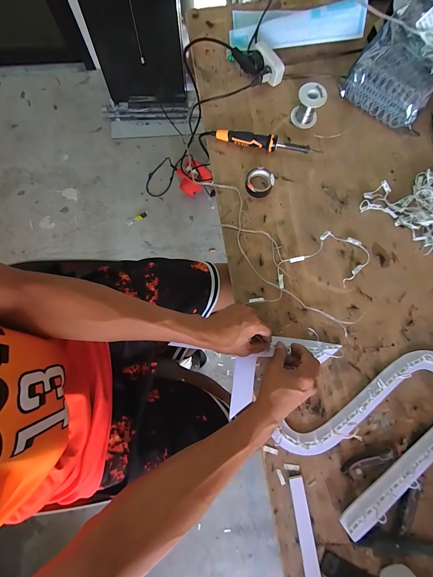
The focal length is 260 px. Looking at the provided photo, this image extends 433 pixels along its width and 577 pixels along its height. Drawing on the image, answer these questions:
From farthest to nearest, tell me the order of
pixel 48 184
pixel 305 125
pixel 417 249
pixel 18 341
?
pixel 48 184
pixel 305 125
pixel 417 249
pixel 18 341

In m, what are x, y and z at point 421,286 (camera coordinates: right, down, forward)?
(0.383, -0.004, 0.493)

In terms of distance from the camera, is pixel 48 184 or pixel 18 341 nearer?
pixel 18 341

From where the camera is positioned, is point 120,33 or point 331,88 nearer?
point 331,88

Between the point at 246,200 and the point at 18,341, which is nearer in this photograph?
the point at 18,341

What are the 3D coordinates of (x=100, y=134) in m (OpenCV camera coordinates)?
(-0.621, -0.828, 1.414)

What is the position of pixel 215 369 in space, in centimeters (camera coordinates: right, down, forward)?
(-0.3, 37.1, 120.7)

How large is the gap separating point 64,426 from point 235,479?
1.09 meters

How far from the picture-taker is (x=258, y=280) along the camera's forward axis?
1.613 ft

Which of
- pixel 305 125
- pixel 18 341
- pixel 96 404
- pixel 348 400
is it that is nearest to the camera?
pixel 18 341

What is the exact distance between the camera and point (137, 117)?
1.41 metres

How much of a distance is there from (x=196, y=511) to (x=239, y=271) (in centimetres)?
35.3

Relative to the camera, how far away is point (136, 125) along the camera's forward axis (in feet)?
4.63

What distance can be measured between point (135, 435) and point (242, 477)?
0.95 metres

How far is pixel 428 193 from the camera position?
50.4cm

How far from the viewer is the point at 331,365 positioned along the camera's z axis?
0.47m

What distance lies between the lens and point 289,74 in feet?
1.87

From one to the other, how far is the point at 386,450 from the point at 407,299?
0.863 ft

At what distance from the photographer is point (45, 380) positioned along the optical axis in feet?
0.93

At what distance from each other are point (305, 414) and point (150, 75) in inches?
64.99

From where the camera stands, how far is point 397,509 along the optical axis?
1.359 ft

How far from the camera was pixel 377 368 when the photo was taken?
463 millimetres

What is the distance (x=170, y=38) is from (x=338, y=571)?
6.144 ft
